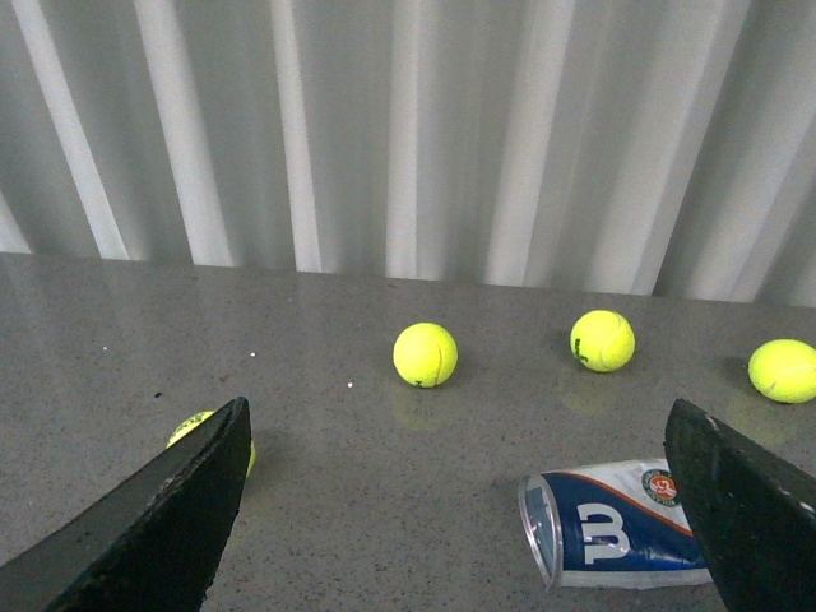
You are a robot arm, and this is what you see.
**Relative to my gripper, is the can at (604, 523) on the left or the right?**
right

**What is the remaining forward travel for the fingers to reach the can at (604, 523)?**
14.5 cm

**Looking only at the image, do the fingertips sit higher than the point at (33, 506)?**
yes

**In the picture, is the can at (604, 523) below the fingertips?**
yes

